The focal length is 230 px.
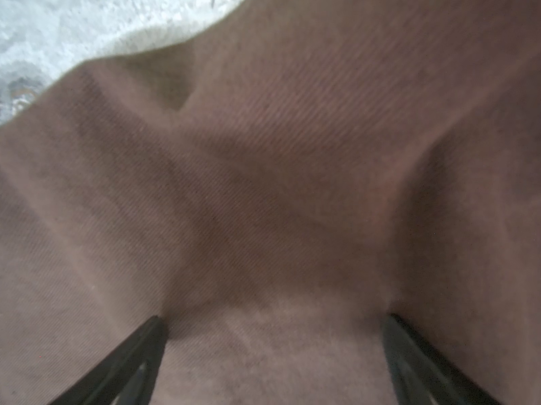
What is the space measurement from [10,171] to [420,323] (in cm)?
18.8

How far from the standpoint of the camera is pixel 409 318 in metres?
0.09

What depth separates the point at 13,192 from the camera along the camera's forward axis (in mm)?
109

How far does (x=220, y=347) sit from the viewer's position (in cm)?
10.4

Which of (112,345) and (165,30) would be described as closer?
(165,30)

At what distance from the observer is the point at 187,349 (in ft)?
0.34

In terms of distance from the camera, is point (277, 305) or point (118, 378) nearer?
point (118, 378)

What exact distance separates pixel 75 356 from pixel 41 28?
152mm

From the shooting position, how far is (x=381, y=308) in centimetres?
9.4

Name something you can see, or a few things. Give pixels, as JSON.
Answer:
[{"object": "trousers", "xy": [280, 210]}]

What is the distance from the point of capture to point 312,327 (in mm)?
98

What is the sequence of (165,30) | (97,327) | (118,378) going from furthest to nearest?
(97,327) → (165,30) → (118,378)

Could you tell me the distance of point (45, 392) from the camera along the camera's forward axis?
5.09 inches

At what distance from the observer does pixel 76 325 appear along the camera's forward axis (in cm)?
12.0

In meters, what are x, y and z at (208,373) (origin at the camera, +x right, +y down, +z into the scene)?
(-0.029, 0.074, 0.106)

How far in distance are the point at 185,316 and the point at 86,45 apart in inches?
4.66

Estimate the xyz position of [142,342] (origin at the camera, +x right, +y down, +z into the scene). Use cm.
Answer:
(-4.4, 4.5, 7.9)

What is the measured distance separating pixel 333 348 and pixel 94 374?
0.09m
